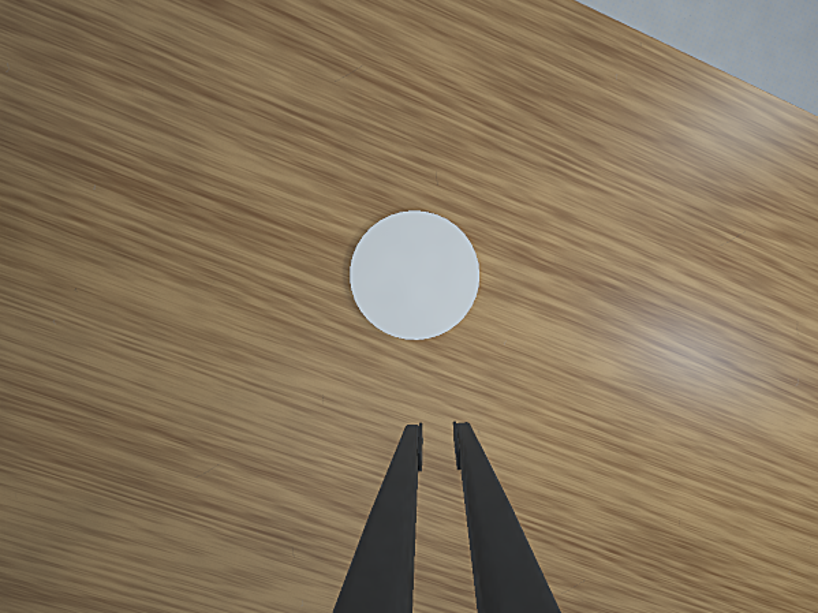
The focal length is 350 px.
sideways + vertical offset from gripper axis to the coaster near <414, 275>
Left by 1.3 centimeters / up by 4.0 centimeters.

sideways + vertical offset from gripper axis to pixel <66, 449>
Left by 24.6 centimeters / down by 7.6 centimeters.

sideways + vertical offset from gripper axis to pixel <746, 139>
Right by 21.1 centimeters / up by 12.9 centimeters.

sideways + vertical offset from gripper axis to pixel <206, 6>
Left by 13.7 centimeters / up by 20.2 centimeters.

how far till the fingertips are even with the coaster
11.6 centimeters.

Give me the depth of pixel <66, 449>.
23.6 centimeters.

